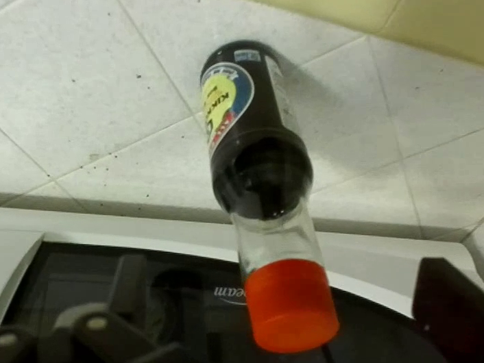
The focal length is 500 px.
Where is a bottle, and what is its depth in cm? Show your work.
Position in the image: (260, 162)
Opposite edges: (222, 209), (310, 185)
Apparent size = √((310 - 222)² + (209 - 185)²) = 91 px
Physical size ≈ 4.0 cm
Depth = focal length × physical size / apparent size = 500 × 4.0 / 91 = 22.0 cm
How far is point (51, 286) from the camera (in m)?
0.32
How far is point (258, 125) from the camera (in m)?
0.23
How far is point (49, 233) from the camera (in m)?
0.33
